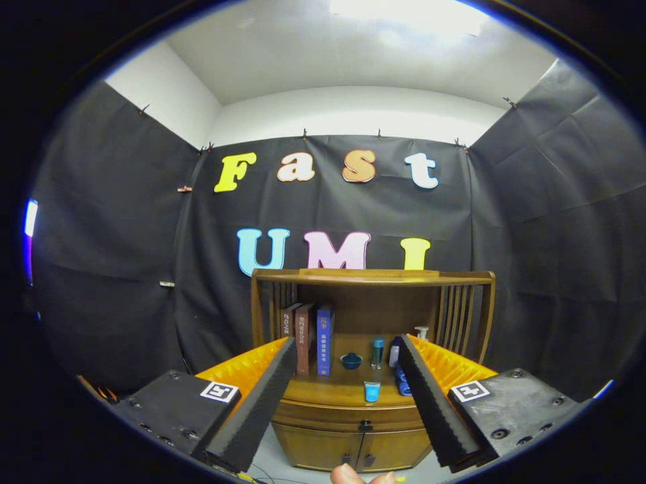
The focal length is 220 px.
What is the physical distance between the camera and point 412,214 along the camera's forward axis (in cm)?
109.9

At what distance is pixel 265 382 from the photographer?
8.1 cm

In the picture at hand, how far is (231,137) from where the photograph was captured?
1604 millimetres

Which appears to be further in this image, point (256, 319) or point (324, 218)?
point (324, 218)

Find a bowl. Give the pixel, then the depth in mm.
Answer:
[351,361], 616 mm

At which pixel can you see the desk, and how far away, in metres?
(334, 390), 0.484 metres

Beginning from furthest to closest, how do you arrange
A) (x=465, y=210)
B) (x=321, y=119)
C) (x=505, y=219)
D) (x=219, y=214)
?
(x=321, y=119) → (x=219, y=214) → (x=465, y=210) → (x=505, y=219)

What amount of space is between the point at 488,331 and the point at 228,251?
4.137 ft

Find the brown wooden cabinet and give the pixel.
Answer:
(354, 430)

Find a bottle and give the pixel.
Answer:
[377,352]

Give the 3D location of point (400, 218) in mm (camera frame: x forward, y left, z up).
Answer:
(1104, -406, 148)

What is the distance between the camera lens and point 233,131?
1.630 meters

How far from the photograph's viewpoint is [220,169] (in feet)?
4.466

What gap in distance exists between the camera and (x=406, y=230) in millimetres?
1082

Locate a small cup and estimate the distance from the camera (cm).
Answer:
(371, 390), 43.9 cm

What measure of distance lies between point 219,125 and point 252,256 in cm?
164.3

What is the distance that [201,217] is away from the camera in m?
1.258

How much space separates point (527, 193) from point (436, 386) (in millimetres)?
1110

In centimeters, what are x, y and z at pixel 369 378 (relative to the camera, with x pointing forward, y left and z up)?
(54.6, -12.9, -48.6)

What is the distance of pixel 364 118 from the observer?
4.654 feet

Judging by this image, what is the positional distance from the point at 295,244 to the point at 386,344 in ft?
2.359

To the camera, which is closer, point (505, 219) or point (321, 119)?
point (505, 219)
